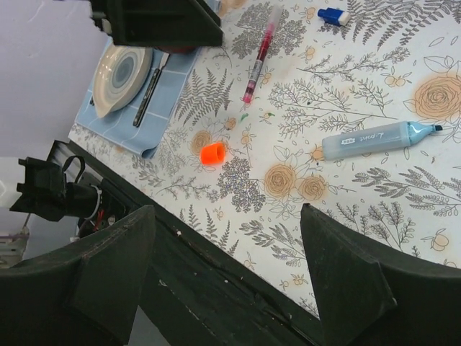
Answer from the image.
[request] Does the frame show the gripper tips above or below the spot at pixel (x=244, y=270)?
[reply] Above
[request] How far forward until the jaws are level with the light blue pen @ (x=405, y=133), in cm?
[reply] 10.9
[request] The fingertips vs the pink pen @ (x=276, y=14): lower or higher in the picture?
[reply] Lower
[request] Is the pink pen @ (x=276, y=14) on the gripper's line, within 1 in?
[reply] Nope
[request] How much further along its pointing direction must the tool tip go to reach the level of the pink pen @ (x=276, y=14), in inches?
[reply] 13.6
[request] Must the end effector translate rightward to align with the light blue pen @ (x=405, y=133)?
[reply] Yep
